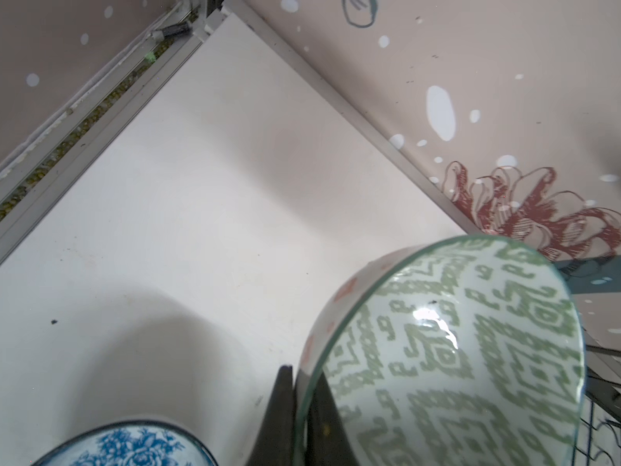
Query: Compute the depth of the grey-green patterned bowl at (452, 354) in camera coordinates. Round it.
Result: 13 cm or so.
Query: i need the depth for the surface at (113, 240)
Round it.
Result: 19 cm.
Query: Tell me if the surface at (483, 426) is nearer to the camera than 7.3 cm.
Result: No.
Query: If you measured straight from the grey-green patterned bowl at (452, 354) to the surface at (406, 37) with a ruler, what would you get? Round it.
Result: Looks like 25 cm.
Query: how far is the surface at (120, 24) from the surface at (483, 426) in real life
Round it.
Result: My estimate is 37 cm.
